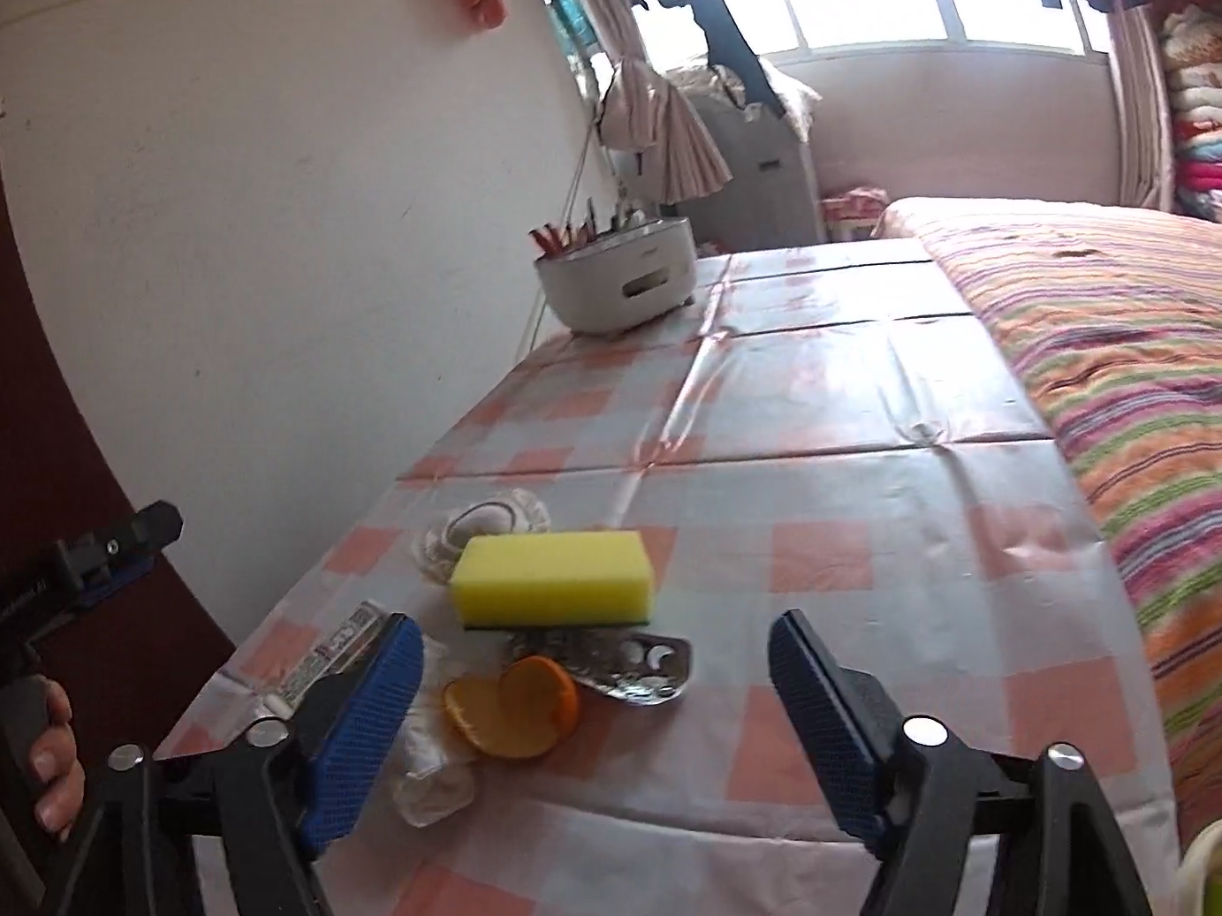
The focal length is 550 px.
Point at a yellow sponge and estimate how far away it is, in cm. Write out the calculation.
Position in the image: (557, 577)
Endpoints: (450, 582), (652, 576)
Span in the image = √((652 − 450)² + (582 − 576)²) = 202 px
Actual span ≈ 9.2 cm
Distance from the camera = focal length × actual span ÷ span in the image = 550 × 9.2 ÷ 202 = 25.0 cm
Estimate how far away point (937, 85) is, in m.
1.54
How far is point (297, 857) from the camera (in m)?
0.05
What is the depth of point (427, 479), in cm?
48.6
